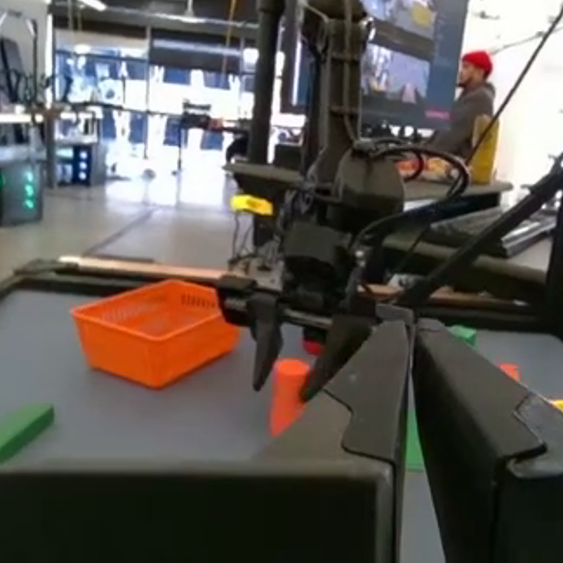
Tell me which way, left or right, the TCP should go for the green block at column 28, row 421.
Left
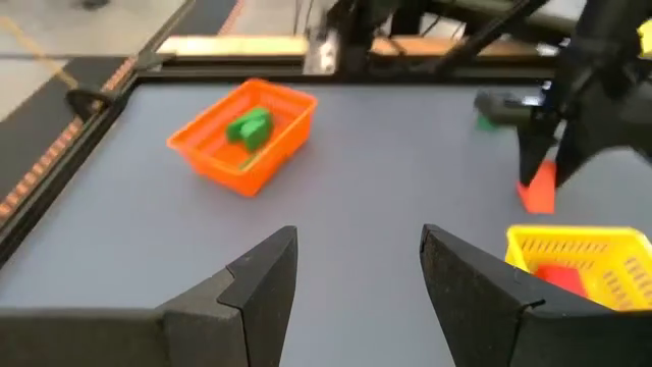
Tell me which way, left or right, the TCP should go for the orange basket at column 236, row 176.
Left
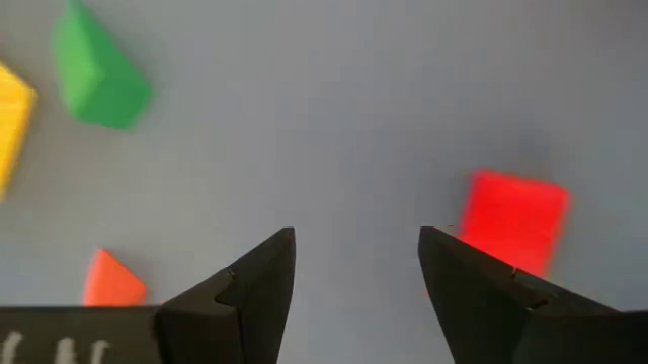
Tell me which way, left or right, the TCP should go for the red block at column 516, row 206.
Right
